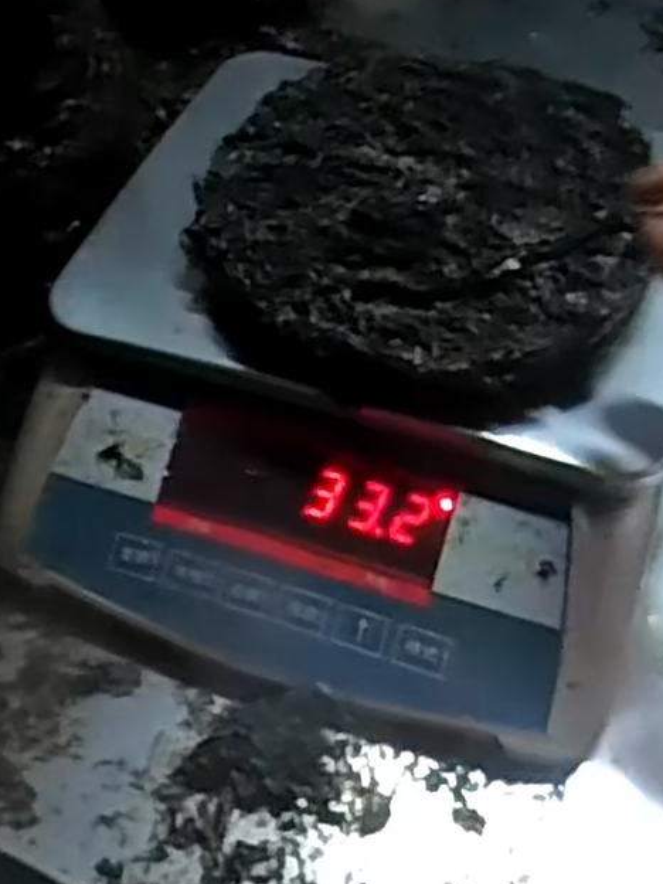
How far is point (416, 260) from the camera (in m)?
0.455
